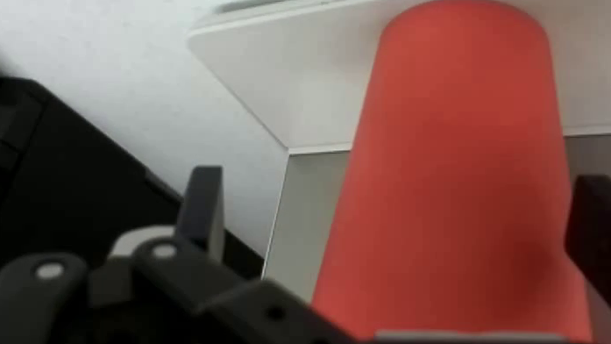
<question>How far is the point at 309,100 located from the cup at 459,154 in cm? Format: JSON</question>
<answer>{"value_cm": 12.0}</answer>
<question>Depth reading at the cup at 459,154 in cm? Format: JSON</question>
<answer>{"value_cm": 17.0}</answer>
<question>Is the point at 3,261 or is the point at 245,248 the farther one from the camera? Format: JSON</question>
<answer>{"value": "point at 245,248"}</answer>
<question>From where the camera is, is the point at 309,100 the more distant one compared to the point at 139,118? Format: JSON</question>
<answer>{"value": false}</answer>
